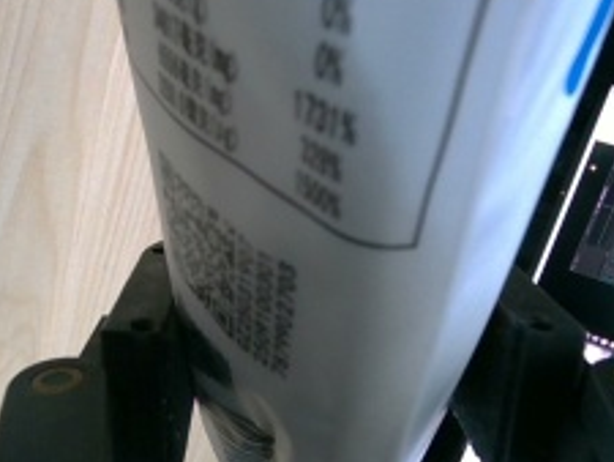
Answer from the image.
Tell me the distance between the camera and point <528, 400>. Measure in cm.
7.9 cm
Determine whether point <549, 255> or point <15, 121> is closer to the camera.
point <15, 121>
Point <402, 386> — depth, in cm?
6.6 cm
In this picture, how far from the camera is point <195, 83>, in cm?
5.5 cm
Roughly how much farther back than point <498, 340> is point <53, 168>, in cm?
13.4 cm
Distance of point <402, 386> relative to point <15, 121>, in cm?
17.6 cm
I want to know how far point <528, 400> is from point <195, 83>. Measure in cm.
5.8 cm
